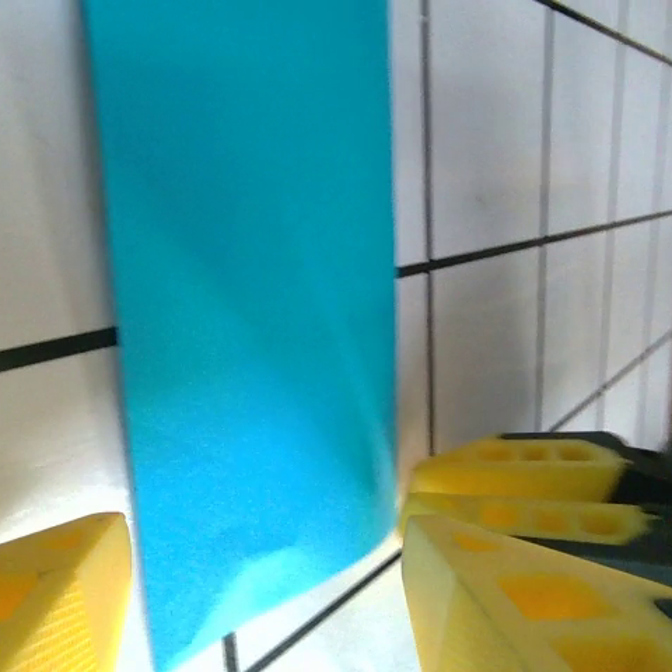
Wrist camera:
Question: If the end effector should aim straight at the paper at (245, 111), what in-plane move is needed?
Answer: Go 0.4 centimetres to the left and 6.3 centimetres up.

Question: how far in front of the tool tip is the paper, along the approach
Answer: 7.0 centimetres more.

